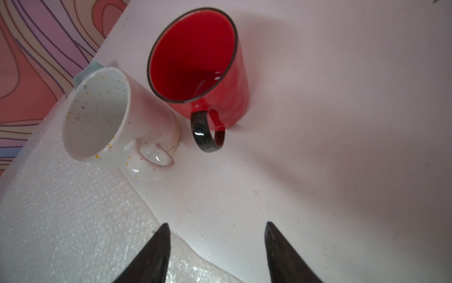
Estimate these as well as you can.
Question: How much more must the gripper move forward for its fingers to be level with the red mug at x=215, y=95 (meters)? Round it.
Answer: 0.07m.

